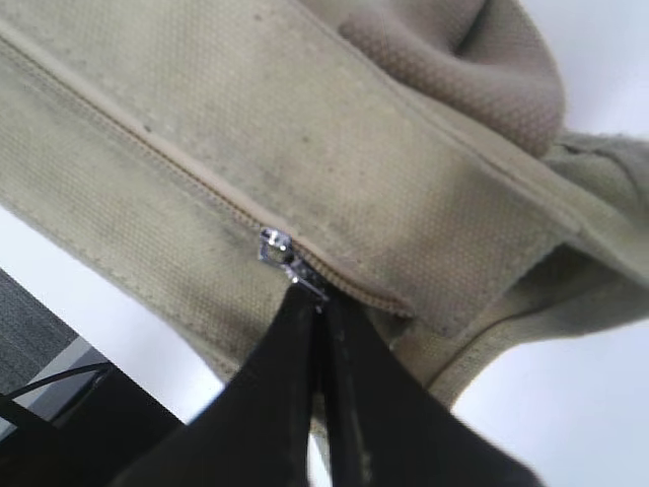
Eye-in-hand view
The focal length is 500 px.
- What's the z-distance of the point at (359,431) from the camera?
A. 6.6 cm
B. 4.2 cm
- A.
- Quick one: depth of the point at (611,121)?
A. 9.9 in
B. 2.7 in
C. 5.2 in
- A.
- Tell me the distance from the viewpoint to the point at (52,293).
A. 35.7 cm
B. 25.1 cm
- A.
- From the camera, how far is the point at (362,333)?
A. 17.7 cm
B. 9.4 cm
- B.
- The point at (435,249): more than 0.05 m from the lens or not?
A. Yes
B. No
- A.
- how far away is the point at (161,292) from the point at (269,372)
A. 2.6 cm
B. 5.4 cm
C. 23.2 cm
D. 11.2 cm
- B.
